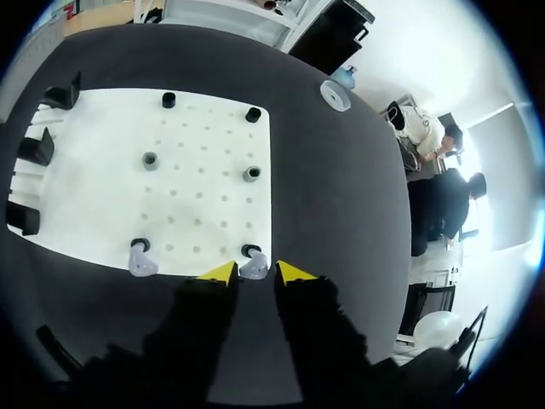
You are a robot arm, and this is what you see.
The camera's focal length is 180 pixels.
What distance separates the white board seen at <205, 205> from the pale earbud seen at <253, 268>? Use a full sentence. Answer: The pale earbud seen at <253, 268> lies at a distance from the white board seen at <205, 205> of about 5.9 cm.
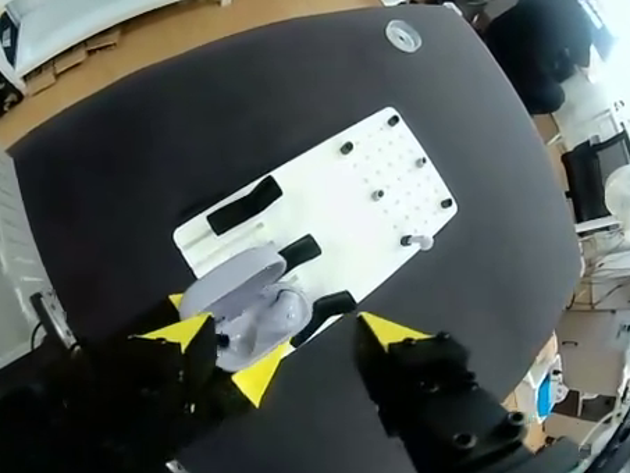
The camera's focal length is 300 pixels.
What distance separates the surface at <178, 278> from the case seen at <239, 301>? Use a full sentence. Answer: The case seen at <239, 301> lies at a distance from the surface at <178, 278> of about 16.9 cm.
